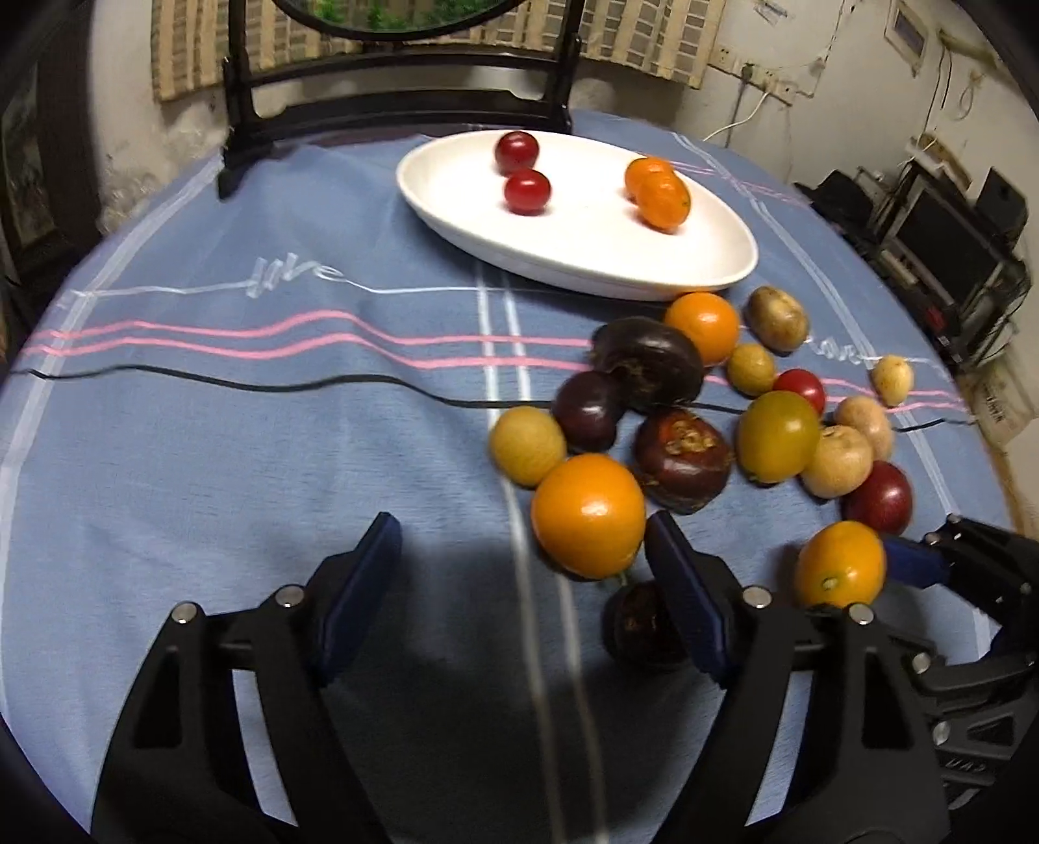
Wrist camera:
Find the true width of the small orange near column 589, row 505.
I'd say 3.5 centimeters.
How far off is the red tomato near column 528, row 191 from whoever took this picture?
I'd say 23.1 centimeters.
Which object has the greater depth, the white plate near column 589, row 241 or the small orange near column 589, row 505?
The white plate is the more distant one.
